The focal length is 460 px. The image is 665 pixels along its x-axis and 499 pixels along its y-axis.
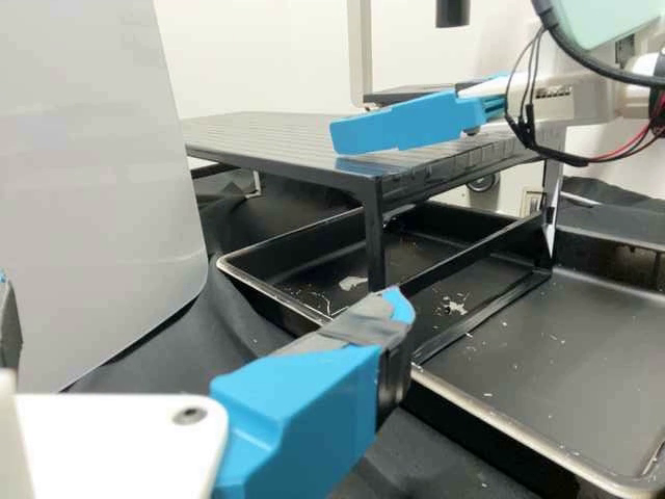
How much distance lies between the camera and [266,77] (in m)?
0.983

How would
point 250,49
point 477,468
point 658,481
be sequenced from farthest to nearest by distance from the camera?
point 250,49 > point 477,468 > point 658,481

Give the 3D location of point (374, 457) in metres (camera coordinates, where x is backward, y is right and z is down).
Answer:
(-0.266, 0.025, 0.117)

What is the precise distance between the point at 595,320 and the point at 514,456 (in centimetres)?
18.8

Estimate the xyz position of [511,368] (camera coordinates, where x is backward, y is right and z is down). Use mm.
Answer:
(-326, 127, 82)

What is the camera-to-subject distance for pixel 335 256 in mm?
532

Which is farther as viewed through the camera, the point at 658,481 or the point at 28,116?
the point at 28,116

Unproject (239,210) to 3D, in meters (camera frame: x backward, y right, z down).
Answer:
(-0.715, -0.139, -0.063)

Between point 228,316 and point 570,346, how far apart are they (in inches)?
10.93

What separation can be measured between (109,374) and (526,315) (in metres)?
0.337

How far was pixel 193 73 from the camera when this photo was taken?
0.980 m

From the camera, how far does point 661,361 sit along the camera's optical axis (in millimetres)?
318

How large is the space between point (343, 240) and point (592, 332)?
270 millimetres

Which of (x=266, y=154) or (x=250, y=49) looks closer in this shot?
(x=266, y=154)

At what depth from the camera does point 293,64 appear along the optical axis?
99.6cm

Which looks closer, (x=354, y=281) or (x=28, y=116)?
(x=28, y=116)

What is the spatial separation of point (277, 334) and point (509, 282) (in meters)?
0.221

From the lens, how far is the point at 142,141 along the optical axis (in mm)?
398

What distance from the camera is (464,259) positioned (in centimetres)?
35.7

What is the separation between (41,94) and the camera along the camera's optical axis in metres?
0.324

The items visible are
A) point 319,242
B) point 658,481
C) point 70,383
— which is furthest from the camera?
point 319,242

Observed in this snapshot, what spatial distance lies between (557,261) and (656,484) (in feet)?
0.958

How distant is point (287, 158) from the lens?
35.7cm
